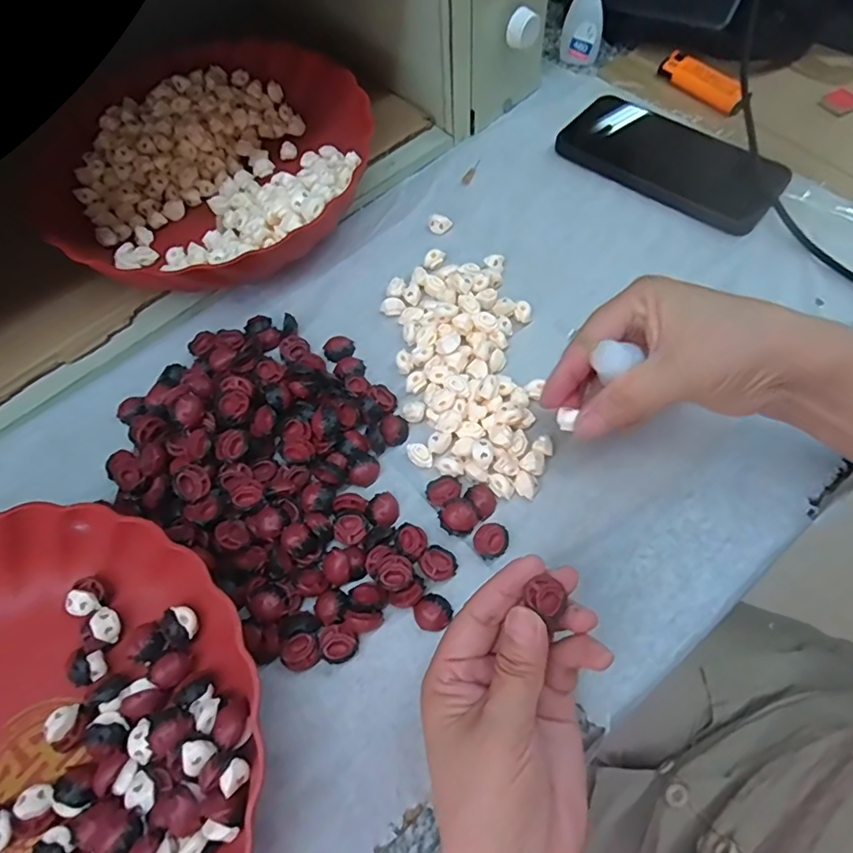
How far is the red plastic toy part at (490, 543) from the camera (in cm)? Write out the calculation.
Opposite edges: (490, 522), (490, 560)
Physical span across the view ≈ 2.1 cm
Apparent span = 560 − 522 = 38 px
Focal length ≈ 550 px
Distance from the camera = focal length × physical span ÷ apparent span = 550 × 2.1 ÷ 38 = 30.4 cm
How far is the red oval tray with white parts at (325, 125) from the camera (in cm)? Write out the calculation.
Opposite edges: (35, 165), (366, 165)
Physical span across the view ≈ 25.2 cm
Apparent span = 366 − 35 = 331 px
Distance from the camera = focal length × physical span ÷ apparent span = 550 × 25.2 ÷ 331 = 41.9 cm
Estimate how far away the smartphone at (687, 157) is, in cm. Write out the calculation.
Opposite edges: (569, 122), (770, 205)
Physical span across the view ≈ 16.7 cm
Apparent span = √((770 − 569)² + (205 − 122)²) = 217 px
Distance from the camera = focal length × physical span ÷ apparent span = 550 × 16.7 ÷ 217 = 42.3 cm
